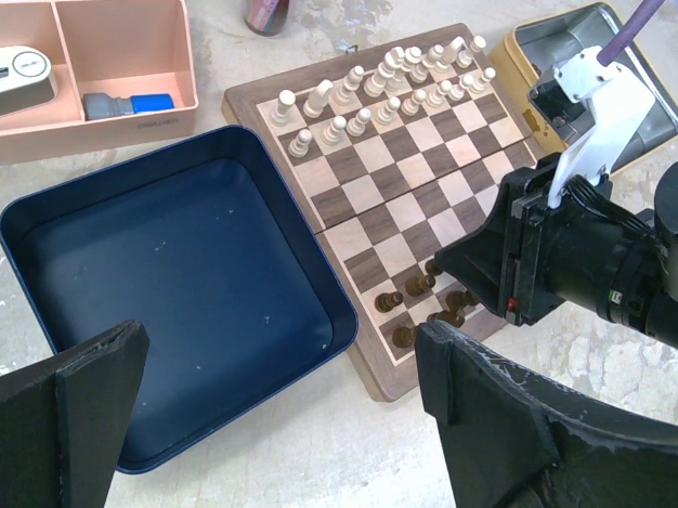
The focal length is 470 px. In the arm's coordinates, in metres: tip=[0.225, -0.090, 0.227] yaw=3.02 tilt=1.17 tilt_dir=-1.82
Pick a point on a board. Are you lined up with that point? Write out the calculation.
Board: pixel (394, 189)
Where the gripper would land if lowered straight down: (212, 375)
Offset right in the image ≈ 0.143 m
Offset up in the image ≈ 0.159 m
Image right, in the arm's axes = (cos(yaw), sin(yaw)) = (cos(3.02), sin(3.02)) = (-0.993, 0.121)
Image up, in the arm's axes = (-sin(yaw), cos(yaw)) = (-0.121, -0.993)
Move = offset right × image right + offset up × image up = 0.143 × (-0.993, 0.121) + 0.159 × (-0.121, -0.993) = (-0.161, -0.141) m
New position = tip + move = (0.225, -0.090) + (-0.161, -0.141) = (0.064, -0.231) m
Length of the move = √((-0.161)² + (-0.141)²) = 0.214 m
Lined up (within 0.02 m)? 0.214 ≥ 0.02, so no
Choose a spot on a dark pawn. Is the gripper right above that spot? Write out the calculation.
Dark pawn: pixel (389, 301)
Where the gripper would land if lowered straight down: (212, 375)
Offset right in the image ≈ 0.129 m
Offset up in the image ≈ 0.057 m
Image right, in the arm's axes = (cos(yaw), sin(yaw)) = (cos(3.02), sin(3.02)) = (-0.993, 0.121)
Image up, in the arm's axes = (-sin(yaw), cos(yaw)) = (-0.121, -0.993)
Move = offset right × image right + offset up × image up = 0.129 × (-0.993, 0.121) + 0.057 × (-0.121, -0.993) = (-0.135, -0.041) m
New position = tip + move = (0.225, -0.090) + (-0.135, -0.041) = (0.090, -0.131) m
Length of the move = √((-0.135)² + (-0.041)²) = 0.141 m
Lined up (within 0.02 m)? 0.141 ≥ 0.02, so no
